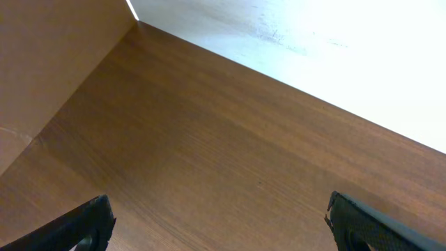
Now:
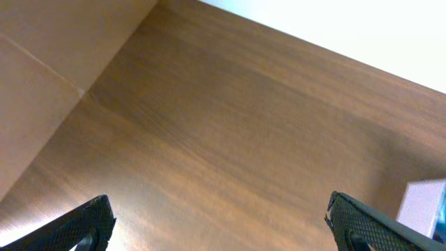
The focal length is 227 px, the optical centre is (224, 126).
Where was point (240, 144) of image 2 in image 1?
[203, 209]
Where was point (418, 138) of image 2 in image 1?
[410, 208]
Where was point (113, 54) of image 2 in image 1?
[69, 93]
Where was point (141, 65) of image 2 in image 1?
[99, 108]
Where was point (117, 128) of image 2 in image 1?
[65, 183]
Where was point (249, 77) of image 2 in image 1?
[219, 126]
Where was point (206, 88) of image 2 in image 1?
[169, 138]
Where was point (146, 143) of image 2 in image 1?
hidden
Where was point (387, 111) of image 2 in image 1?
[374, 173]
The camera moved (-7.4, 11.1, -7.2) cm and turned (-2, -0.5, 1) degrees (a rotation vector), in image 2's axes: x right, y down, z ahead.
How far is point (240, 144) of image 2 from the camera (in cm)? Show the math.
Same point in image 1: (203, 209)
Lens distortion: small
With the camera's turn undone = (203, 209) rotated by (2, 0.5, -1) degrees = (207, 200)
Shift in y = 200 - 144 = 56 px
Pixels from centre = 200 - 126 = 74 px
Depth = (focal length · move down - pixels from centre · move ahead) / shift = (227 · 11.1 - 74 · (-7.2)) / 56 = (2519.7 - (-532.8)) / 56 = 3052.5 / 56 = 54.5 cm
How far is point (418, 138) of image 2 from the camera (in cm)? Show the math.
Same point in image 1: (410, 208)
Lens distortion: small
With the camera's turn undone = (410, 208) rotated by (2, 0.5, -1) degrees = (412, 196)
Shift in y = 196 - 138 = 58 px
Pixels from centre = 196 - 126 = 70 px
Depth = (focal length · move down - pixels from centre · move ahead) / shift = (227 · 11.1 - 70 · (-7.2)) / 58 = (2519.7 - (-504)) / 58 = 3023.7 / 58 = 52.1 cm
